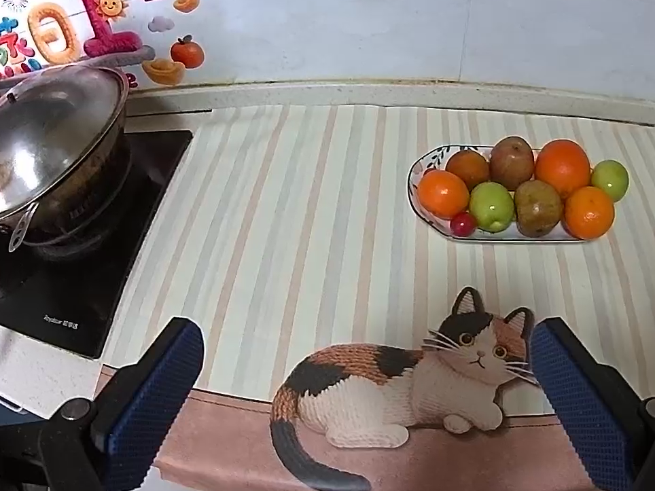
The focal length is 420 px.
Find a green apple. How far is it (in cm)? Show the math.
Pixel: (491, 207)
Opposite edges: (478, 184), (505, 227)
Size in pixels = sqrt((505 - 478)^2 + (227 - 184)^2) = 51 px
Actual size: about 6.1 cm
Distance = focal length * actual size / size in pixels = 420 * 6.1 / 51 = 50.2 cm
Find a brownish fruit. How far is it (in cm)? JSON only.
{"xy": [510, 158], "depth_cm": 50.5}
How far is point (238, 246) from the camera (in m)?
0.52
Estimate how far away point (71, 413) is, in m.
0.07
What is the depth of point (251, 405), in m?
0.39
